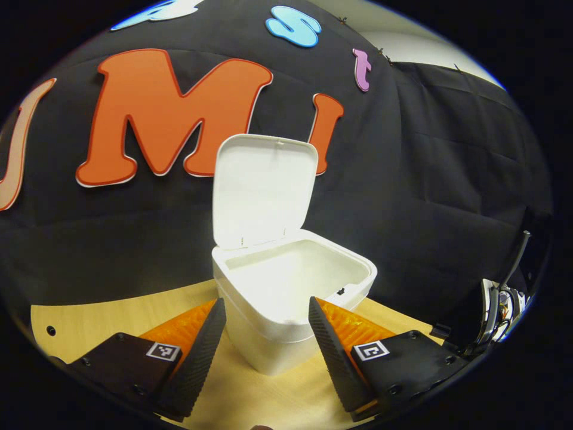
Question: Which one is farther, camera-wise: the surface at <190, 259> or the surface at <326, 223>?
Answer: the surface at <326, 223>

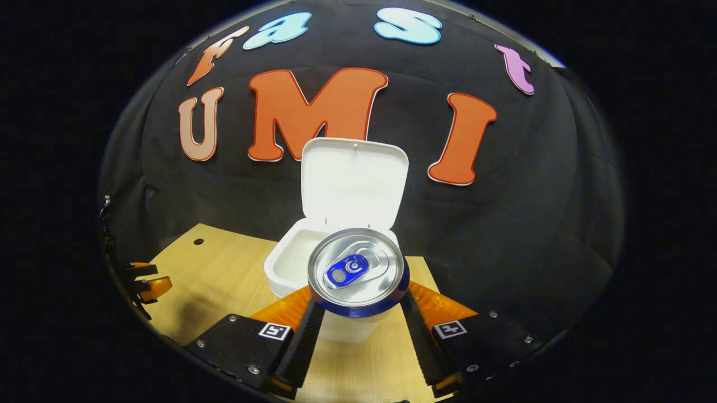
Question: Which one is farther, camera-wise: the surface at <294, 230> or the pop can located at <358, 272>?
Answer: the surface at <294, 230>

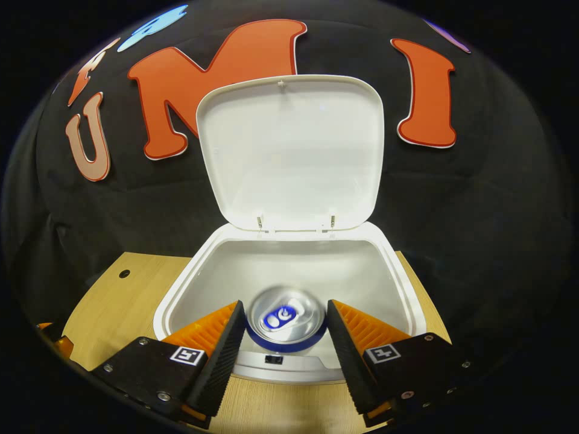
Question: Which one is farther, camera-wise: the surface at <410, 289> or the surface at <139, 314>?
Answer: the surface at <139, 314>

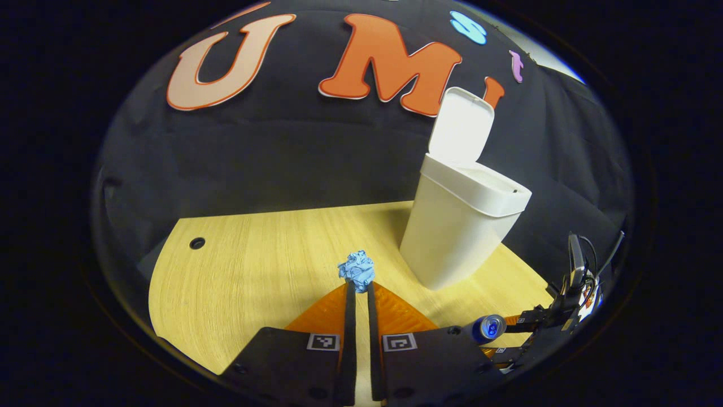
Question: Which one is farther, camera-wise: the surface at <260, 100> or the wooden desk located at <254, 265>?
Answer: the wooden desk located at <254, 265>

